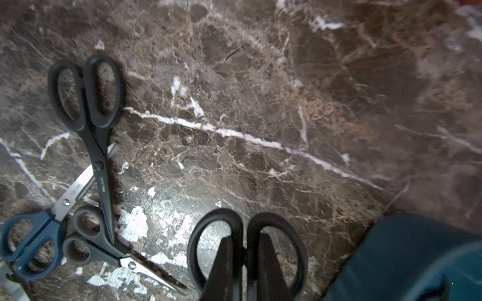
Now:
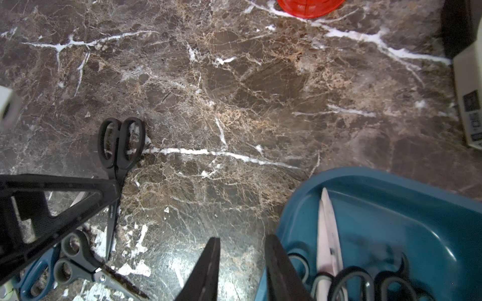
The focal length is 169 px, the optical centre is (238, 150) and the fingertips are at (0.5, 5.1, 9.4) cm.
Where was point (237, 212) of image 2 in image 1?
[305, 222]
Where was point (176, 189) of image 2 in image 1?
[234, 183]
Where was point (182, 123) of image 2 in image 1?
[252, 100]
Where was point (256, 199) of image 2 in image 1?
[328, 212]
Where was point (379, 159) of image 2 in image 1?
[467, 199]
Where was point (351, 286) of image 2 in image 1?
out of view
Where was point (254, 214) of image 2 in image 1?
[323, 227]
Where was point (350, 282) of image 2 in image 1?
out of view
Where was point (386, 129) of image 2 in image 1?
out of view
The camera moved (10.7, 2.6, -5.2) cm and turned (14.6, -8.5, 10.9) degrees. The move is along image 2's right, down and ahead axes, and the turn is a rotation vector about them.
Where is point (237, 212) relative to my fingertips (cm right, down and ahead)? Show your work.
Match in image 1: (305, 222)
Lens distortion: small
Corrected for the turn = (305, 222) rotated by (-14.6, 8.5, -10.9) degrees = (371, 269)
Disparity in x = 371 - 237 = 134 px
Pixels from centre = 371 - 238 = 133 px
Depth = (focal length × move right - pixels from centre × move ahead) / disparity = (169 × 10.7 - 133 × (-5.2)) / 134 = (1808.3 - (-691.6)) / 134 = 2499.9 / 134 = 18.7 cm
Right of the camera ≈ -0.1 cm
Down from the camera ≈ 6.4 cm
Offset = (right, down, depth) - fingertips = (-0.1, 6.4, 18.7) - (0.5, 5.1, 9.4) = (-0.6, 1.3, 9.3) cm
Between the fingers? no
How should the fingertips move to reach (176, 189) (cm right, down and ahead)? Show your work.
Match in image 1: (234, 183)
Lens distortion: small
Corrected for the turn = (234, 183) rotated by (-14.6, 8.5, -10.9) degrees = (271, 229)
Disparity in x = 271 - 176 = 95 px
Pixels from centre = 271 - 238 = 33 px
Depth = (focal length × move right - pixels from centre × move ahead) / disparity = (169 × 10.7 - 33 × (-5.2)) / 95 = (1808.3 - (-171.6)) / 95 = 1979.9 / 95 = 20.8 cm
Right of the camera ≈ -7.6 cm
Down from the camera ≈ 4.5 cm
Offset = (right, down, depth) - fingertips = (-7.6, 4.5, 20.8) - (0.5, 5.1, 9.4) = (-8.1, -0.6, 11.4) cm
Between the fingers? no
